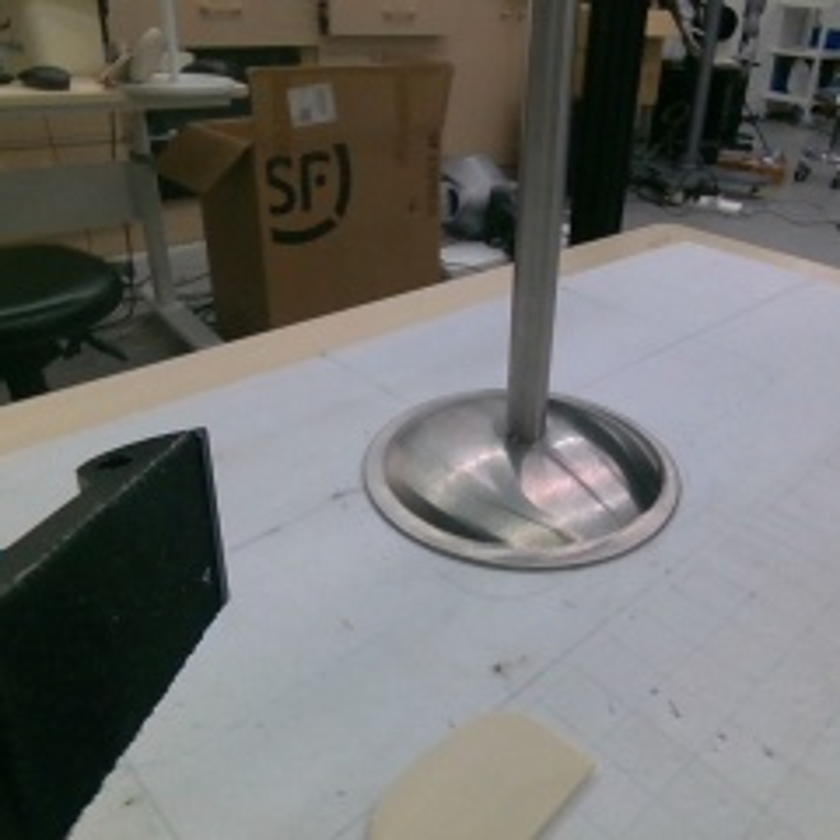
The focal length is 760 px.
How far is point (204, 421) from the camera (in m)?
0.389
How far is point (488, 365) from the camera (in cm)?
46.9
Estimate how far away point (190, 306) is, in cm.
215.7
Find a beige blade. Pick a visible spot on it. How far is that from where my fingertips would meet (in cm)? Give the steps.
Where the fingertips would meet: pixel (572, 470), depth ≈ 11.4 cm
Beige blade: pixel (484, 782), depth ≈ 22.2 cm
Forward = object depth − fingertip depth = 22.2 − 11.4 = 10.8 cm
Right of the fingertips ≈ -1.6 cm
Down from the fingertips ≈ 9.9 cm
Distance = √(forward² + right² + down²) = √(10.8² + (-1.6)² + 9.9²) = 14.7 cm
